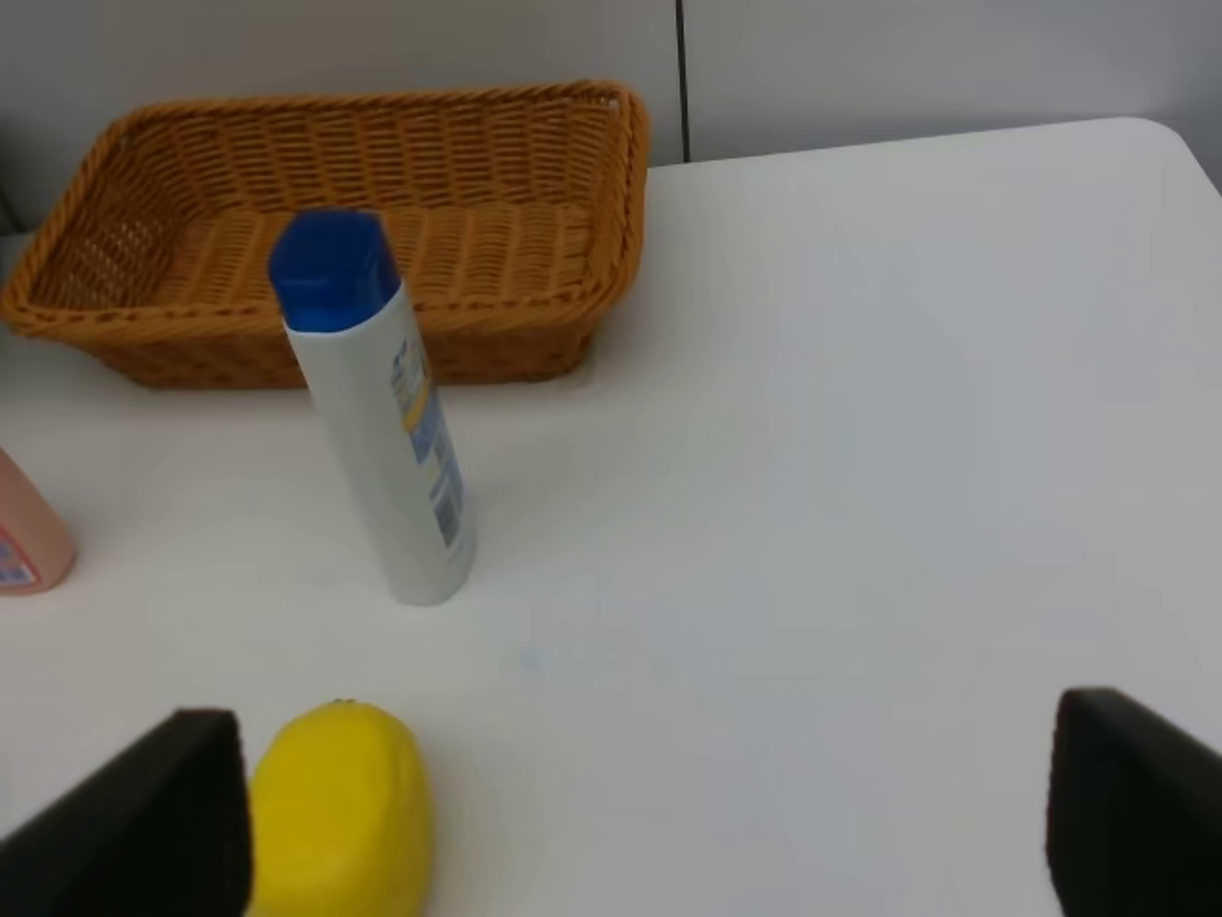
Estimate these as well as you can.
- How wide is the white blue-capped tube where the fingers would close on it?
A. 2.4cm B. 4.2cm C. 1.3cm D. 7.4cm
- B
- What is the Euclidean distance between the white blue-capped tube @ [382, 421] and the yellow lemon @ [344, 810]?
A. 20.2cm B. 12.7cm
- B
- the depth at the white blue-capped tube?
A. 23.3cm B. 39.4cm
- B
